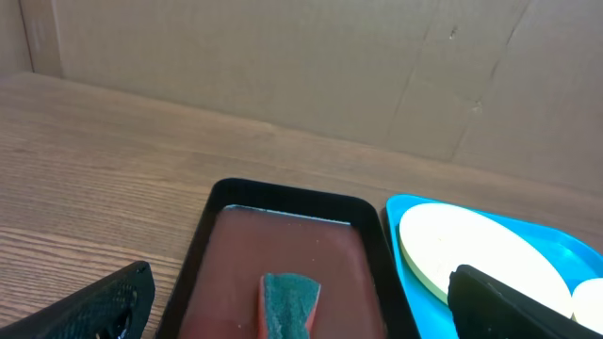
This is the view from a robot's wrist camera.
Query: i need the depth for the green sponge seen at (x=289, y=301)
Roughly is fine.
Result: The green sponge seen at (x=289, y=301) sits 25cm from the camera.
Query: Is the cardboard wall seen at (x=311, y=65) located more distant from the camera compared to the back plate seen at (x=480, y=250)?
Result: yes
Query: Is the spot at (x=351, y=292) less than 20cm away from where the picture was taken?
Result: no
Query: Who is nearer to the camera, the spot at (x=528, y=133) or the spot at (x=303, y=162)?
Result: Looking at the spot at (x=528, y=133) and the spot at (x=303, y=162), what sits nearer the lens is the spot at (x=303, y=162).
